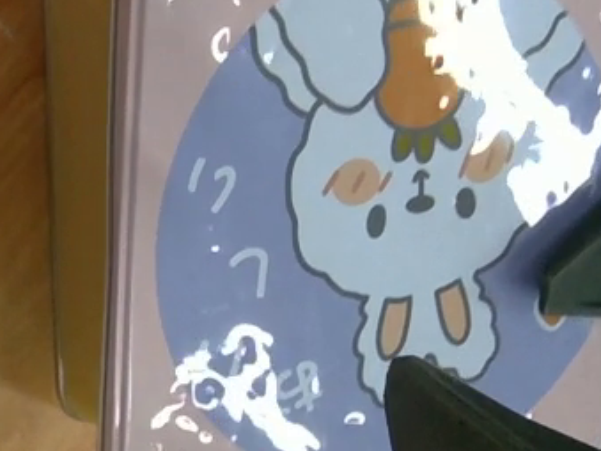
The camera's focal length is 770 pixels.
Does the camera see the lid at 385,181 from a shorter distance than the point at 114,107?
No
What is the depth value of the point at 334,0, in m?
Approx. 0.207 m
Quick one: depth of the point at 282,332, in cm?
Approx. 22.1 cm
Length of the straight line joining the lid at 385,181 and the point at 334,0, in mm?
Approx. 53 mm
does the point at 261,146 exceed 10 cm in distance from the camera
Yes
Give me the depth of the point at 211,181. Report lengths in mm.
Approx. 200 mm
